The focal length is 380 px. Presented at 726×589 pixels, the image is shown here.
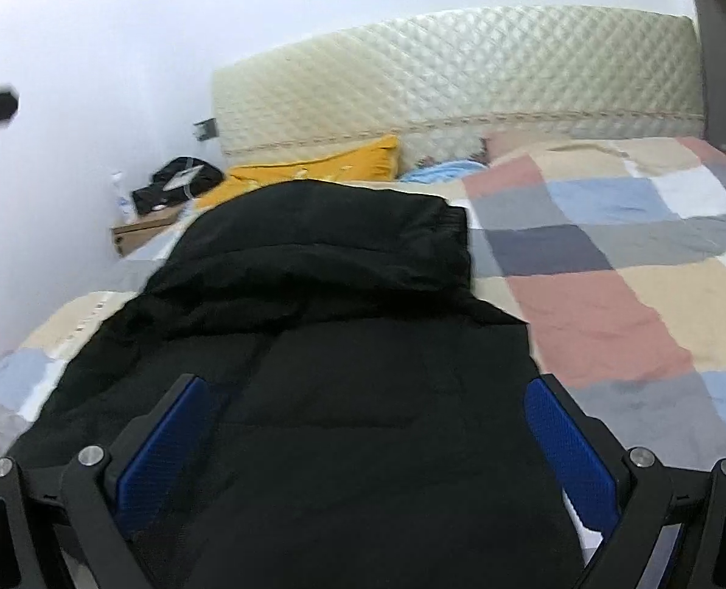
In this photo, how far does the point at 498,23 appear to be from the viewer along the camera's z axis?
828 mm

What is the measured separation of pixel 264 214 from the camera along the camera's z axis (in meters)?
0.435

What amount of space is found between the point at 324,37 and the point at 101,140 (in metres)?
1.031

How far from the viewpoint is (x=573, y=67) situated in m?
0.815

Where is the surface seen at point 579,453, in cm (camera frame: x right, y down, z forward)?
(5.3, 4.1, 7.6)

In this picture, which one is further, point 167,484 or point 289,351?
point 289,351

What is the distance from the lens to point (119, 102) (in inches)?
49.02

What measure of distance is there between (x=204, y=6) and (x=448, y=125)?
1.126 m

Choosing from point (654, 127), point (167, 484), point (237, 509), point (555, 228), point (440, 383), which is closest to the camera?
point (167, 484)

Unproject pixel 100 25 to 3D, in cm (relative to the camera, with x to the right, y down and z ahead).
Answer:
(-117.7, -115.3, 101.0)

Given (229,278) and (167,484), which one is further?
(229,278)

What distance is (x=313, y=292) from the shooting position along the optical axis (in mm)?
410

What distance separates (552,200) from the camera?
683 mm

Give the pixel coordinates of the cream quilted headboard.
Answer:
(462,75)

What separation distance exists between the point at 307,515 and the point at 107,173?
63.84 inches

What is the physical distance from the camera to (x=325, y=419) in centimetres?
29.3

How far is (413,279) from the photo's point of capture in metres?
0.390

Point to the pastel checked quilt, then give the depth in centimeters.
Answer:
[645,306], 39.1 centimeters

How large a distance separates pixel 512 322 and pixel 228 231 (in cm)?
34.4
